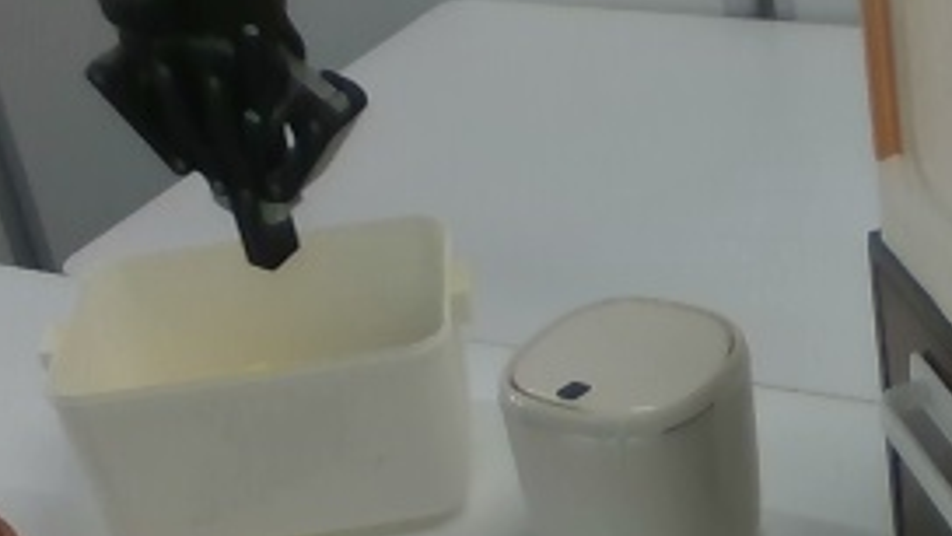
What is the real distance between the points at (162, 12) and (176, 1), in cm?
0.8
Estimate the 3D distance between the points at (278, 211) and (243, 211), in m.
0.01
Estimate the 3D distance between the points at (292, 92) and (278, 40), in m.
0.02
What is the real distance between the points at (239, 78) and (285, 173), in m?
0.04
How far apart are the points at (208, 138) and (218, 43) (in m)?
0.05
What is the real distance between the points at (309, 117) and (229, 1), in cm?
5.5
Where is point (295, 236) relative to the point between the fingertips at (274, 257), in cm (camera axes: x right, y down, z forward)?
1.1, -0.8, -1.2
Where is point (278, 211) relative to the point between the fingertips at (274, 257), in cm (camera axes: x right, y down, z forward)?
0.7, -1.6, -2.8
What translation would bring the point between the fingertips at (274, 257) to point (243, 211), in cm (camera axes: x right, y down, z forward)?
-0.8, -1.6, -2.8
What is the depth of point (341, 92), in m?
0.84
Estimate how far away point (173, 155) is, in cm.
89.3
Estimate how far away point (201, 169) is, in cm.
89.9
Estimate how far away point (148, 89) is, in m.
0.89
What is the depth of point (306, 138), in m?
0.85
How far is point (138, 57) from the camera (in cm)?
86.5
